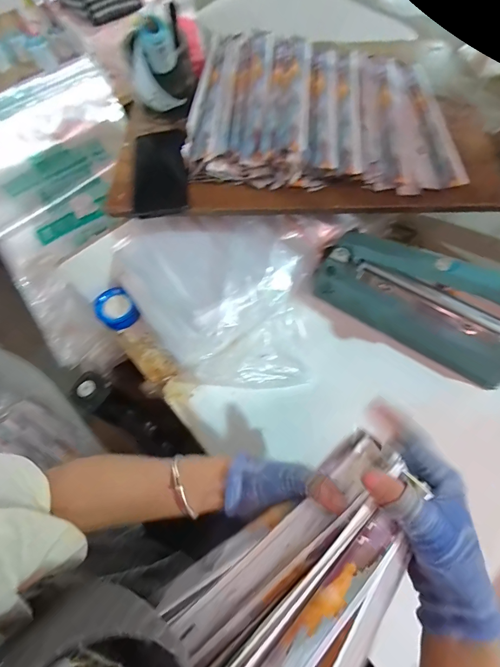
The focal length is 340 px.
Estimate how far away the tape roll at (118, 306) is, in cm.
57.8
